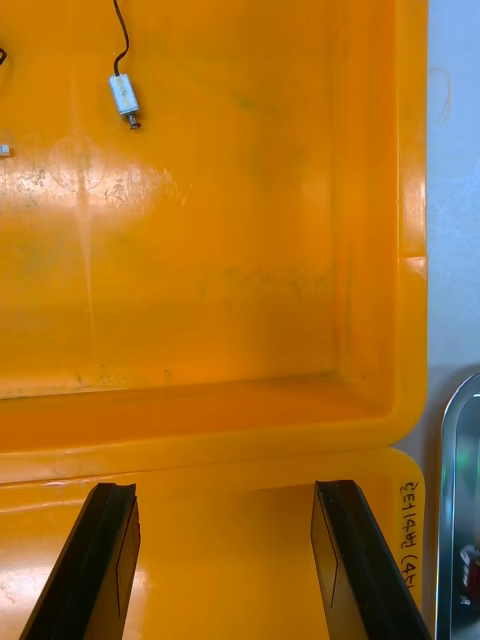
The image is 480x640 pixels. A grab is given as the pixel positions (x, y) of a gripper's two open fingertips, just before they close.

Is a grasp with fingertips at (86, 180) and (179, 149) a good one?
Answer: No

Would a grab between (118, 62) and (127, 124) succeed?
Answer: No

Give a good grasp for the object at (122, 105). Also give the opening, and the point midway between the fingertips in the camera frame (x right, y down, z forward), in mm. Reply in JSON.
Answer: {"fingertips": [[93, 101], [151, 85]], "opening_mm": 34, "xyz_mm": [-61, -122, 220]}

